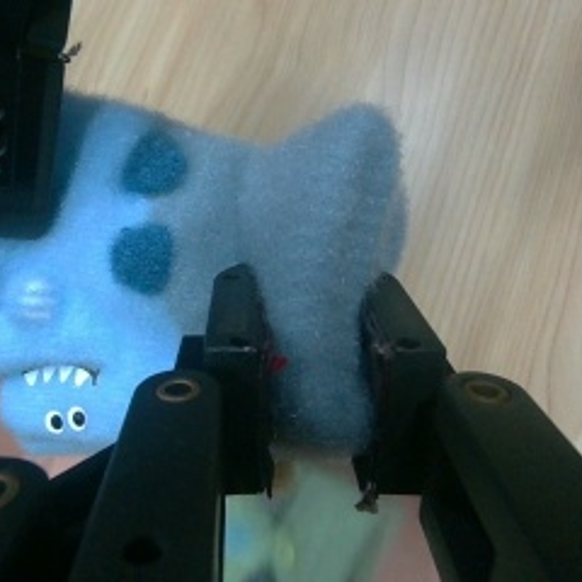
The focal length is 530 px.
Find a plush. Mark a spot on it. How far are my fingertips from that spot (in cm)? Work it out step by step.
Where the fingertips would meet: pixel (300, 321), depth ~ 11.2 cm
Plush: pixel (151, 243), depth ~ 10.3 cm
Ahead = object depth - fingertip depth = 10.3 - 11.2 = -0.9 cm
Right of the fingertips ~ -3.0 cm
Down from the fingertips ~ -1.6 cm
Distance = sqrt(ahead**2 + right**2 + down**2) = sqrt((-0.9)**2 + (-3.0)**2 + (-1.6)**2) = 3.5 cm
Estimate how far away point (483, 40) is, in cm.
25.9
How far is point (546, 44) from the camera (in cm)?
24.5
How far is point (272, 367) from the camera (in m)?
0.088
